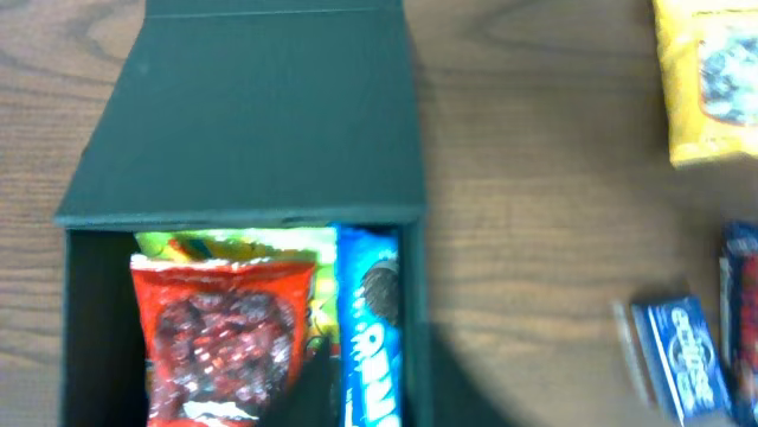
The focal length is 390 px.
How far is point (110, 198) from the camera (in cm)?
21.2
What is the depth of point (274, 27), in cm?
29.0
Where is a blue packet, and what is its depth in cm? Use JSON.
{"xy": [367, 249], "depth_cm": 23.9}
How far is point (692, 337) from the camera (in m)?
0.258
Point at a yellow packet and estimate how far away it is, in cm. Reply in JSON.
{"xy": [706, 27], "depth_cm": 27.2}
